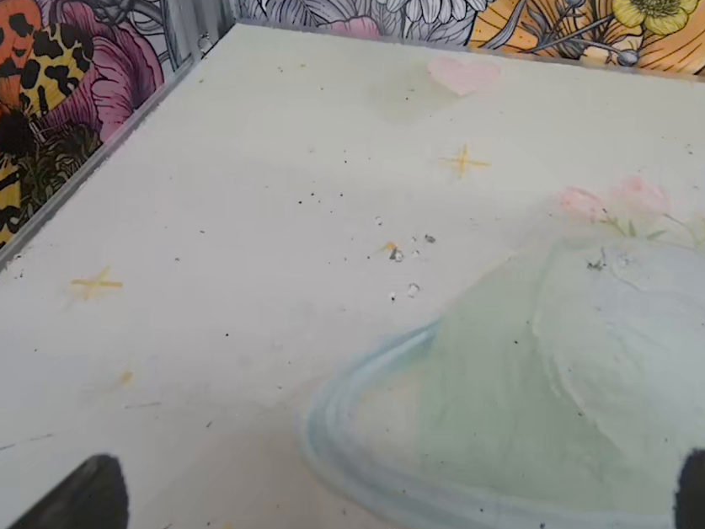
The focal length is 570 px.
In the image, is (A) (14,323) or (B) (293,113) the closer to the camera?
(A) (14,323)

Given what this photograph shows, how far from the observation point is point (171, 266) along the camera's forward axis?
283 mm

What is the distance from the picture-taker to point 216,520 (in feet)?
0.69

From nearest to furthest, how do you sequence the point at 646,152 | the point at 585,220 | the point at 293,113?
the point at 585,220 < the point at 646,152 < the point at 293,113

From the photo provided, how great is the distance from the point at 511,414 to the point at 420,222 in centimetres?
10.3

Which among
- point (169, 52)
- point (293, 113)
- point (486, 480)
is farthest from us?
point (169, 52)

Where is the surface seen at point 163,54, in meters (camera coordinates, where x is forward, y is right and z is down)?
(0.462, -0.153, -0.163)

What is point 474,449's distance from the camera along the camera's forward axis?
218mm

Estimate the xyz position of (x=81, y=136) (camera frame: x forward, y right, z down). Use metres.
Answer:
(0.398, -0.183, -0.084)

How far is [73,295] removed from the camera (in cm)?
27.5

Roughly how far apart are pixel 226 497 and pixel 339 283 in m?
0.09

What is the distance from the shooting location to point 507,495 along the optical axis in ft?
0.68

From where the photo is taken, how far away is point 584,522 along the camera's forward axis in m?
0.20

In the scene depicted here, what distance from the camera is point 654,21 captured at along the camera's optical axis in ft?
1.26

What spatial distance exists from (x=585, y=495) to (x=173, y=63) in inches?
16.76

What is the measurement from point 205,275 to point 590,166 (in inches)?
8.53

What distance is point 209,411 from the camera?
235 mm

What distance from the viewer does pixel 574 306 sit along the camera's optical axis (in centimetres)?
25.4

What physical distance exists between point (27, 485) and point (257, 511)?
81 mm

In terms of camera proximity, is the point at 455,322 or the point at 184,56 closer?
the point at 455,322

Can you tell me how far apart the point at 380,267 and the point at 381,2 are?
0.26 metres

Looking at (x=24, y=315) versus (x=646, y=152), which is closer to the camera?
(x=24, y=315)

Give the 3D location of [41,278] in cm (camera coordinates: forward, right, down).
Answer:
(28.3, -14.2, 0.3)
